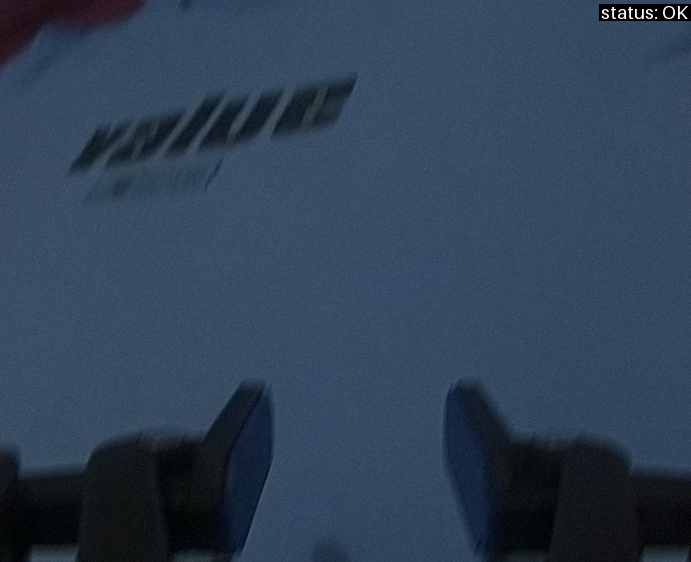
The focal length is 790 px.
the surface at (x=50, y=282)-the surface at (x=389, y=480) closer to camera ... the surface at (x=389, y=480)
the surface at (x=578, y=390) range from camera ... 201 mm
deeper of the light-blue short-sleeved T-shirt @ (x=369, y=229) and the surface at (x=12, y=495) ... the light-blue short-sleeved T-shirt @ (x=369, y=229)
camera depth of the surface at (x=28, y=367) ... 295 mm
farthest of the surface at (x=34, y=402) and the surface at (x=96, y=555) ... the surface at (x=34, y=402)
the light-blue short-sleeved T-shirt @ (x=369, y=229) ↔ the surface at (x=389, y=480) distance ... 109 mm
